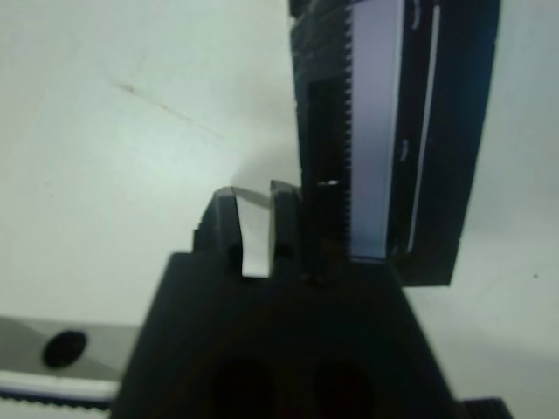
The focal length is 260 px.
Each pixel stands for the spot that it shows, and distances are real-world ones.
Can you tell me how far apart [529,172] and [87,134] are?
19.2 cm

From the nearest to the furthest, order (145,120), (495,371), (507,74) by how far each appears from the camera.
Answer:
1. (507,74)
2. (145,120)
3. (495,371)

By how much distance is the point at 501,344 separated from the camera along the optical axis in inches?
5.64

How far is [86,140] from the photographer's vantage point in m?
0.122

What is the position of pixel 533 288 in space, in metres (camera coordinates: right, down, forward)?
(0.133, 0.039, 0.124)

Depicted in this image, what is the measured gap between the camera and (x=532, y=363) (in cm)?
14.9

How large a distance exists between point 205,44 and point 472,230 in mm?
138

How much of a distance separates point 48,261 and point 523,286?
27.1cm

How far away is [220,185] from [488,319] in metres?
0.158

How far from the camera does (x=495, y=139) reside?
9.7cm

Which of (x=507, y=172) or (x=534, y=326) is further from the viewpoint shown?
(x=534, y=326)

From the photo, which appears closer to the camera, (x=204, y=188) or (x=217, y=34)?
(x=217, y=34)

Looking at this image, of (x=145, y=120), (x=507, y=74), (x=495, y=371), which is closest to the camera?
(x=507, y=74)

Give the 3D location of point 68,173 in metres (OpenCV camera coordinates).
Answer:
(-0.102, -0.020, 0.132)

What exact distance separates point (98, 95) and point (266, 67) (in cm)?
7.5

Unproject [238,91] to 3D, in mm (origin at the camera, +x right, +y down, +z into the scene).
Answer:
(-11, -49, 104)

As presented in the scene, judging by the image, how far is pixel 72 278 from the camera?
167 millimetres

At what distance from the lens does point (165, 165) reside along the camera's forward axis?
12.3 centimetres

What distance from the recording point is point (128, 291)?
16.5 centimetres

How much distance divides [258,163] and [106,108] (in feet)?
0.236

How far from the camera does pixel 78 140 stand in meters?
0.123

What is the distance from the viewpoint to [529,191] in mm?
104
